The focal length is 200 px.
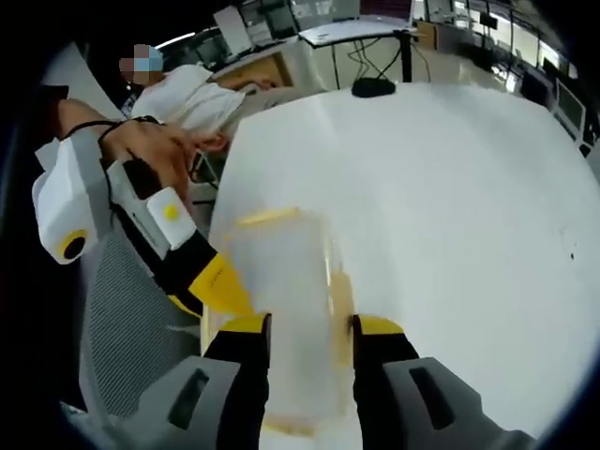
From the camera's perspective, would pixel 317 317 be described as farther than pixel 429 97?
No

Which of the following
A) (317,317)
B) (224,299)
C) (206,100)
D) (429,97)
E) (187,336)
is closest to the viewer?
(224,299)

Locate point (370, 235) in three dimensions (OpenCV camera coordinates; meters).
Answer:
(0.068, 0.009, 0.208)

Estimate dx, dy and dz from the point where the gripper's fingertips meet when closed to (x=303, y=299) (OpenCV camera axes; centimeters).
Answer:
(-1.6, 1.9, 6.9)

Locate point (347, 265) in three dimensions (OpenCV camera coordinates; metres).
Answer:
(0.041, 0.039, 0.200)

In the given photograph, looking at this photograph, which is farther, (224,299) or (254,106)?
(254,106)

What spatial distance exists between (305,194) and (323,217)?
0.047m

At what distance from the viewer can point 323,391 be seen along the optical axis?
0.475 feet

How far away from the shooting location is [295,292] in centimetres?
20.2

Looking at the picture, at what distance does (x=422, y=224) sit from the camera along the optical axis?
196mm

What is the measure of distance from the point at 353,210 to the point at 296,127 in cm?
21.8

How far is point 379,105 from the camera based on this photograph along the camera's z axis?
1.049 feet

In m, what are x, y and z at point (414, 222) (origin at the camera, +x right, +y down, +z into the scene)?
(0.119, -0.006, 0.199)

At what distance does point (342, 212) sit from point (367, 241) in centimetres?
4.7

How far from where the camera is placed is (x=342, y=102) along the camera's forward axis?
13.87 inches

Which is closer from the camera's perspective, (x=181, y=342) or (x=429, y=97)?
(x=181, y=342)

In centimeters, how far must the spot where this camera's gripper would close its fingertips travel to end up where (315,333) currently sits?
7.0

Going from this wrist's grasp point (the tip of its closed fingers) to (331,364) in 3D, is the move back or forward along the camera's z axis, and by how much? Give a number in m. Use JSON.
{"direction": "forward", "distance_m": 0.030}

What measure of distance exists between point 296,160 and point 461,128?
0.306 meters

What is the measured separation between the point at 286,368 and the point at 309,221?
0.170 metres

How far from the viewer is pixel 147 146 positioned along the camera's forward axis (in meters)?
0.092

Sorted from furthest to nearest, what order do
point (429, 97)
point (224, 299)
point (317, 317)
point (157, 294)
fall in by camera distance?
1. point (429, 97)
2. point (157, 294)
3. point (317, 317)
4. point (224, 299)

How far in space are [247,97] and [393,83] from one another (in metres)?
0.694

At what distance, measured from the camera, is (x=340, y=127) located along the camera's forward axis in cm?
30.8

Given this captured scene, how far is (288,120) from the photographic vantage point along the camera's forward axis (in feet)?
1.202

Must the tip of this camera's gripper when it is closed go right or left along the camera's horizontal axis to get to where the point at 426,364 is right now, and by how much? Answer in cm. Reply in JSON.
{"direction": "right", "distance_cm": 3.2}

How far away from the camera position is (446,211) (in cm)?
19.3
